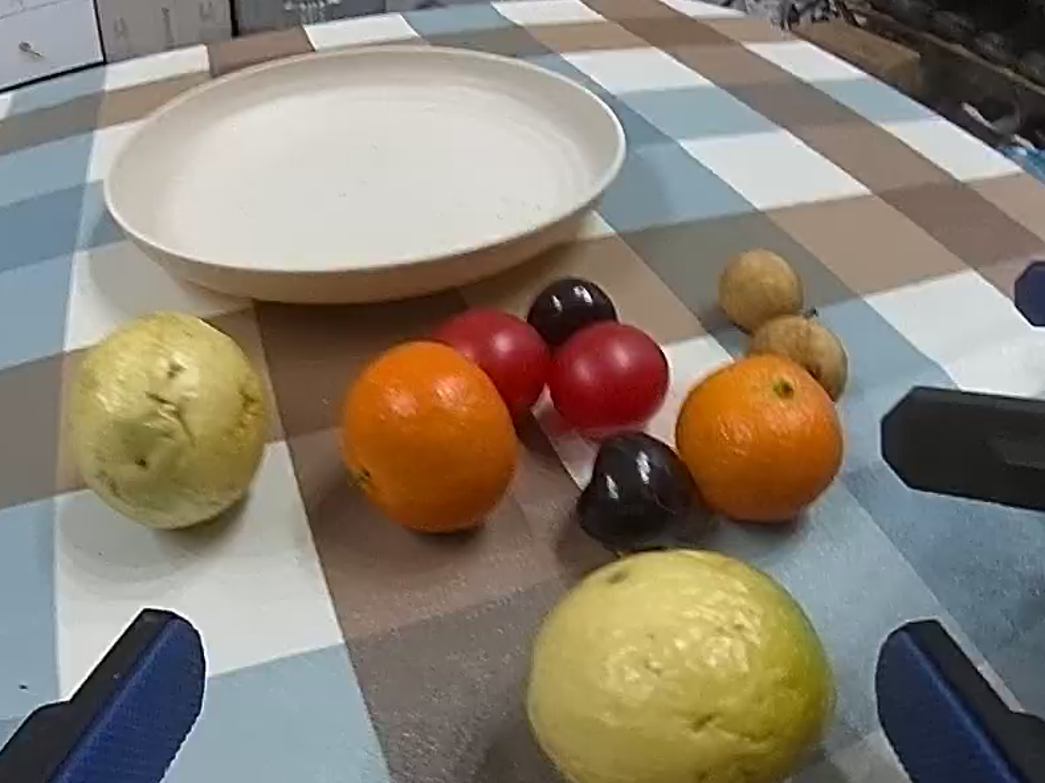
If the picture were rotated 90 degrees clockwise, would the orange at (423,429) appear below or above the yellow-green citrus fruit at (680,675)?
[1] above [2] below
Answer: [1] above
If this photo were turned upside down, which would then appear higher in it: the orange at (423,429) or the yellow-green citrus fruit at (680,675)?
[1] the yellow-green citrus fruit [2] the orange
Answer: [1] the yellow-green citrus fruit
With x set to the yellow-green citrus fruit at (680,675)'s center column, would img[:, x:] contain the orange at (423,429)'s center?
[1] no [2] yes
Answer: [1] no
